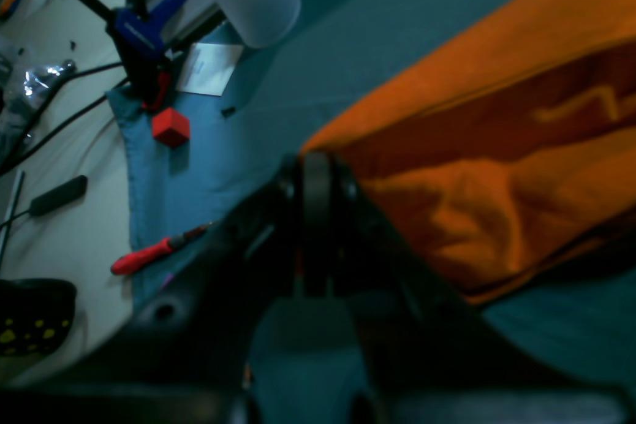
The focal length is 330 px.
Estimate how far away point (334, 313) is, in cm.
24.9
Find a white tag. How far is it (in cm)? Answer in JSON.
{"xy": [212, 58], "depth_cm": 41.3}
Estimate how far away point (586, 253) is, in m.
0.190
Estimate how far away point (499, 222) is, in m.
0.159
